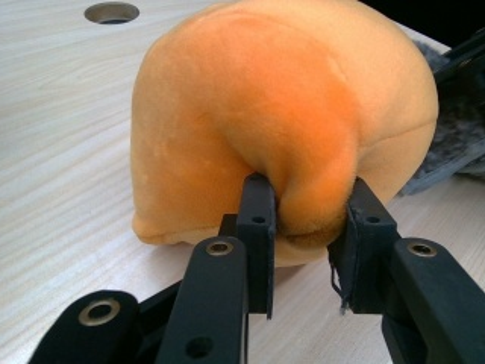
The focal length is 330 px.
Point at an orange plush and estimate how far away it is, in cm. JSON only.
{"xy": [285, 87], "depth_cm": 7.9}
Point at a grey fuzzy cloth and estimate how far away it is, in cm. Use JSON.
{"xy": [470, 153], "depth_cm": 17.4}
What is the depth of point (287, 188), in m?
0.09
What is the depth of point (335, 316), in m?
0.15
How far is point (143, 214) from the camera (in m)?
0.13
